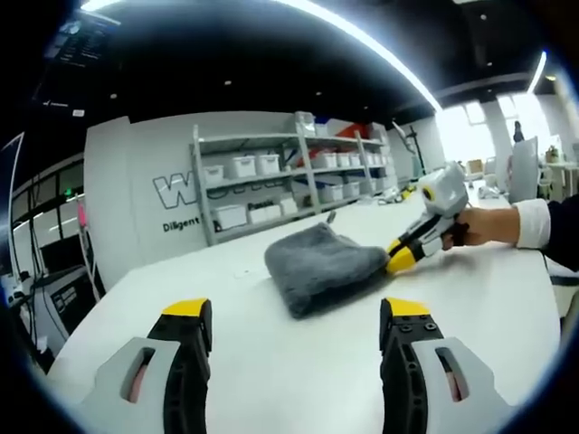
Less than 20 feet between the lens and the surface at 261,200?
yes

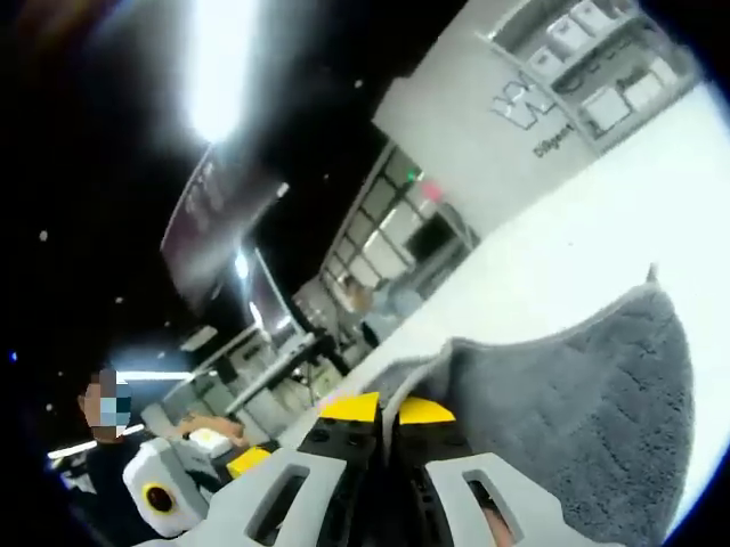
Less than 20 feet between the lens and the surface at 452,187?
yes

